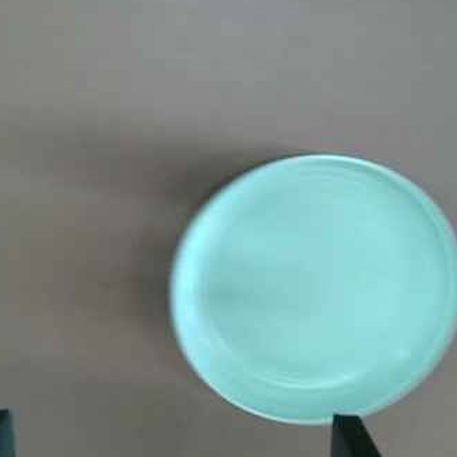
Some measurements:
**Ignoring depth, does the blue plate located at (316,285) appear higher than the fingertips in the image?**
yes

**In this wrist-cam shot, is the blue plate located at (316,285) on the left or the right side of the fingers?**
right

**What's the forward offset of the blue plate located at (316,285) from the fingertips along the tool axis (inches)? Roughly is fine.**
9 inches

